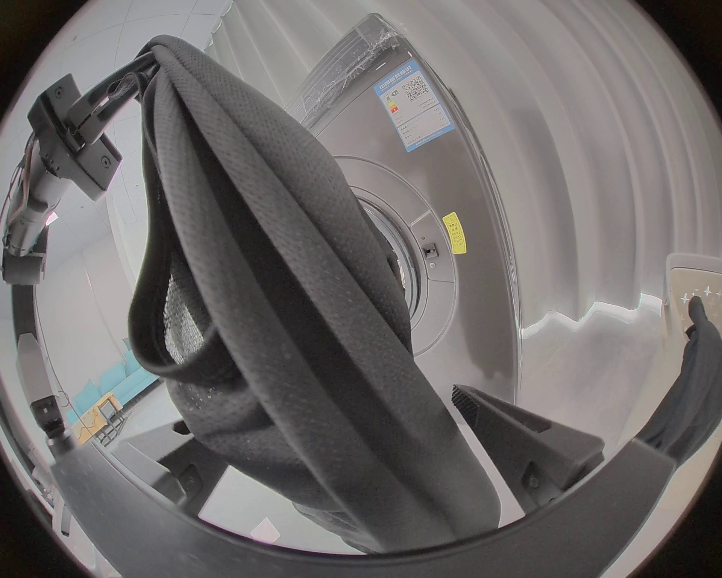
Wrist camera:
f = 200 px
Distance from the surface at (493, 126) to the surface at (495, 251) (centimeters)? 52.0
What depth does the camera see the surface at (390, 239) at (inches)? 11.8
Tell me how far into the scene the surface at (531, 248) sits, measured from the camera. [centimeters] 49.6
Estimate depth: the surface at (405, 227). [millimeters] 282
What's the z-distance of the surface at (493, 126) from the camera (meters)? 0.401
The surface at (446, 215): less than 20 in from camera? yep
